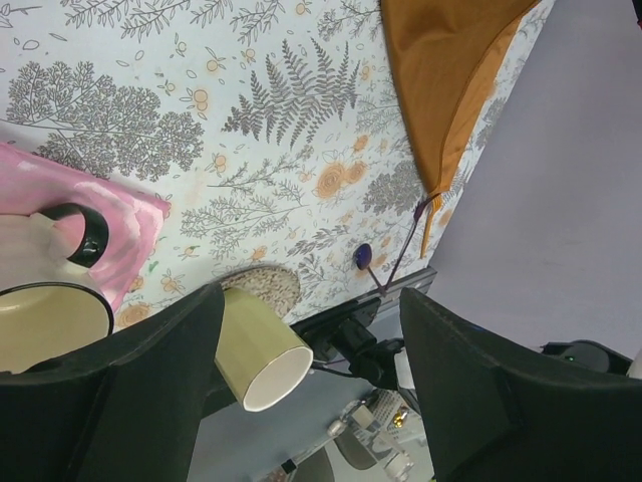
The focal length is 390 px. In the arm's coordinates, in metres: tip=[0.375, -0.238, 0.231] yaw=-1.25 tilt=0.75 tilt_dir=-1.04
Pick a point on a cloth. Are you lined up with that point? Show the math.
Cloth: at (34, 183)
Going straight down, the gripper lands at: (105, 118)
Offset right in the picture: about -0.056 m
Offset up in the picture: about -0.017 m
Picture right, in the arm's axes = (cos(yaw), sin(yaw)) = (cos(-1.25), sin(-1.25)) = (0.315, -0.949)
Picture up, in the arm's axes = (-sin(yaw), cos(yaw)) = (0.949, 0.315)
Move = offset right * picture right + offset up * picture up = -0.056 * (0.315, -0.949) + (-0.017) * (0.949, 0.315) = (-0.034, 0.048) m
Goal = tip + move = (0.375, -0.238) + (-0.034, 0.048) = (0.341, -0.190) m
Length of the move = sqrt((-0.034)^2 + 0.048^2) = 0.059 m
Lined up (within 0.02 m)? 0.059 >= 0.02, so no
